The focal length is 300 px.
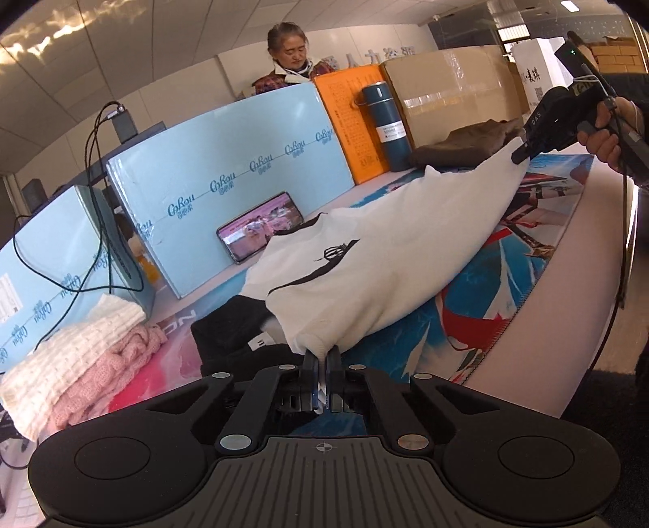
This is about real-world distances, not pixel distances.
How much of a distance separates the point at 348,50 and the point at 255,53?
1.64 meters

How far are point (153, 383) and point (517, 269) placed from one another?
0.38 meters

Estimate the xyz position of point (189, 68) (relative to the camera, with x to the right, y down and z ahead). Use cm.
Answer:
(-195.5, -299.8, 321.9)

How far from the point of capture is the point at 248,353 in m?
0.25

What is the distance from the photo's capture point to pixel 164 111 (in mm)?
3261

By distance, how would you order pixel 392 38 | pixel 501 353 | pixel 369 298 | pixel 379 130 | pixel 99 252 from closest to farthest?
pixel 501 353, pixel 369 298, pixel 99 252, pixel 379 130, pixel 392 38

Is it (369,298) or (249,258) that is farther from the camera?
(249,258)

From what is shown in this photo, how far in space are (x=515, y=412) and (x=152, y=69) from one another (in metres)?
4.37

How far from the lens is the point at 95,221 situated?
0.40m

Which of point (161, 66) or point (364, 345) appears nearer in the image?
point (364, 345)

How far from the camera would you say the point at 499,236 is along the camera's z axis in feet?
0.89

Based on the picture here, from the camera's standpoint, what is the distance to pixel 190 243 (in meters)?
0.50

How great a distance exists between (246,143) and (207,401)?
0.56 metres

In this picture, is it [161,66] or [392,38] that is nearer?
[161,66]

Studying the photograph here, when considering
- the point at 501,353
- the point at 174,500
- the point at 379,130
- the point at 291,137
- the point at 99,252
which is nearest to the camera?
the point at 174,500

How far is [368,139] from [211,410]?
749 mm

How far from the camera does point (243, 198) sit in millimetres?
546

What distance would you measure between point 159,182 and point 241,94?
409.8 cm

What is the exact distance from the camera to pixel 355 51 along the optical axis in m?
4.17

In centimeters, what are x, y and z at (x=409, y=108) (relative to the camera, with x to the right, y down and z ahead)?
(21.6, -44.8, 68.2)

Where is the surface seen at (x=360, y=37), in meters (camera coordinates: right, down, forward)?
(0.593, -4.301, 4.107)

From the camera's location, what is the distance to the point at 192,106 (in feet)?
11.24

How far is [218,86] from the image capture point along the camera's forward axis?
3497 millimetres
